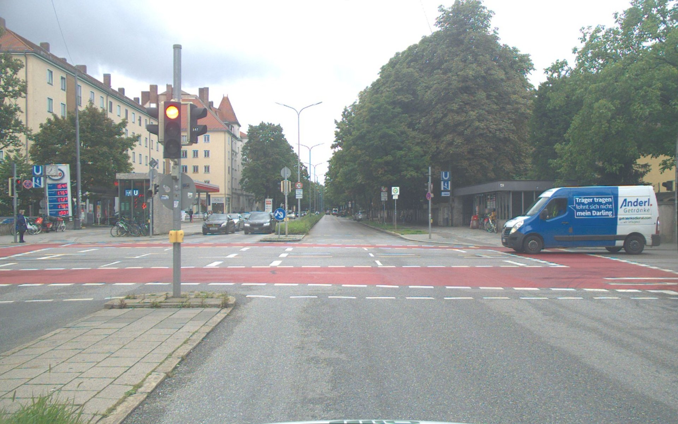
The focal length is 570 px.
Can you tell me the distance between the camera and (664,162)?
107 ft

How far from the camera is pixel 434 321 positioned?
8.12m

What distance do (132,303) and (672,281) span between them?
11.2m

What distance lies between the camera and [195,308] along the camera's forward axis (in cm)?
860

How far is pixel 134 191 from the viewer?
120 ft

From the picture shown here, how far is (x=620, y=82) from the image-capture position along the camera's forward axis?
25214 mm

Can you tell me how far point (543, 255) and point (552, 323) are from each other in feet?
40.5

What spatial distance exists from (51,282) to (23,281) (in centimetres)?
91

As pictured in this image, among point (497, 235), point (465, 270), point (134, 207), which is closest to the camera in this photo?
point (465, 270)

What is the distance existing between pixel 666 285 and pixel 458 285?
4.41m

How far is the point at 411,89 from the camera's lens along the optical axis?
168ft

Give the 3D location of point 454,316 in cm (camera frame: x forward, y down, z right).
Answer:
(842, 152, 163)

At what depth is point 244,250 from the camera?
22.3m

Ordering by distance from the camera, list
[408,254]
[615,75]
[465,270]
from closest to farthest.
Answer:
1. [465,270]
2. [408,254]
3. [615,75]

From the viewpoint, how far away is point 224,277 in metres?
13.5

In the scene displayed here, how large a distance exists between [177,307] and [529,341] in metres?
5.12

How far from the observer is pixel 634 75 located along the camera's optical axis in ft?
81.6

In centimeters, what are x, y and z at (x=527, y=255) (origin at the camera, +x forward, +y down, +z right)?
(2005, 156, 642)

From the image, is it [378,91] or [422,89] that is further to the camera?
[378,91]

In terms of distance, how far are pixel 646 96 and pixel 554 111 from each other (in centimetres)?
1103

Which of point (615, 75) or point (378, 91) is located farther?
point (378, 91)

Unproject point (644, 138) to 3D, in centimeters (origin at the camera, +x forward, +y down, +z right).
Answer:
(2798, -327, 1475)

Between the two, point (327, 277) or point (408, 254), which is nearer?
point (327, 277)
